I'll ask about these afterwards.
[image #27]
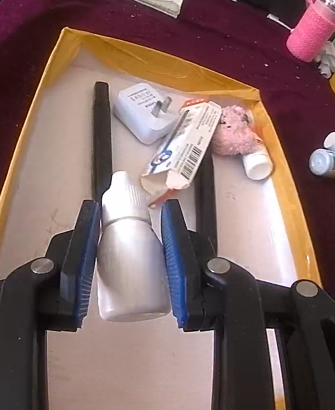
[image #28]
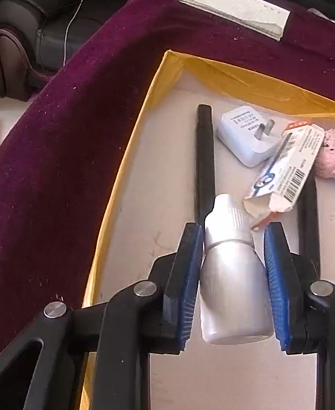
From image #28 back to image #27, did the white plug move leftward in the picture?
Yes
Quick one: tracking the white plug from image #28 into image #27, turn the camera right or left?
Left
